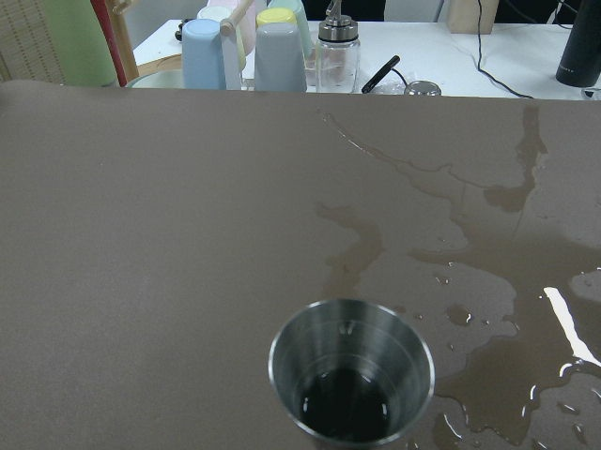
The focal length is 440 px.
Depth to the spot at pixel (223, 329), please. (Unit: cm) 27.4 cm
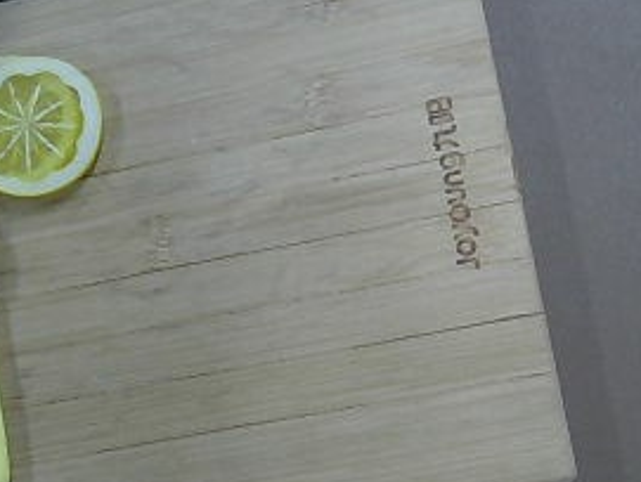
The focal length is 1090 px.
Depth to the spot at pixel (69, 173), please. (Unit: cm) 44.4 cm
